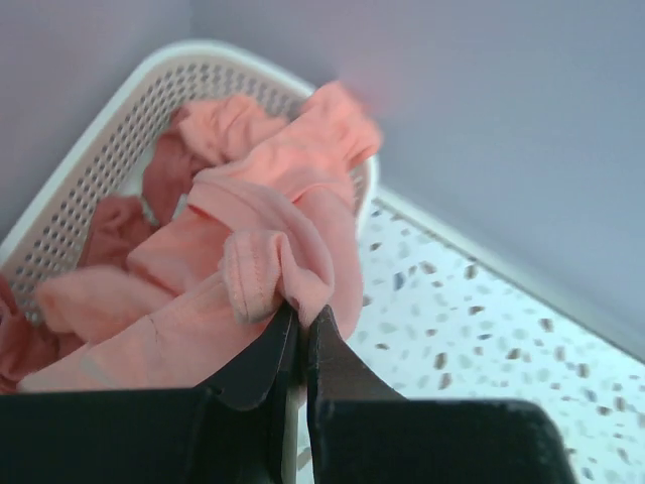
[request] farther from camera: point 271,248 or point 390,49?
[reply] Point 390,49.
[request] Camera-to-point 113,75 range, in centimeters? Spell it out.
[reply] Thirty-two centimetres.
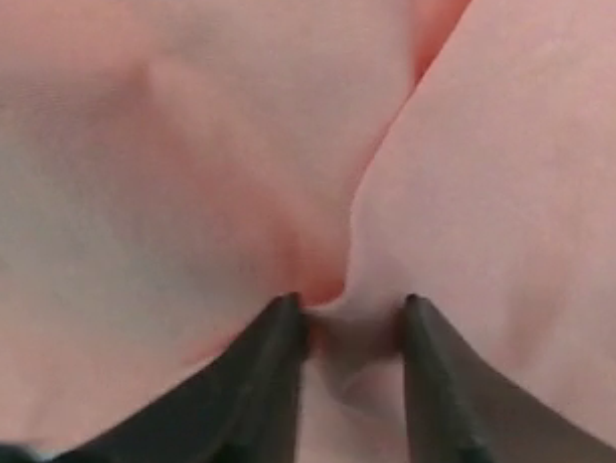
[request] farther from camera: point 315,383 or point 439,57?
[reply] Point 315,383.
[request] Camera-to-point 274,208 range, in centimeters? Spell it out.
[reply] Sixteen centimetres.
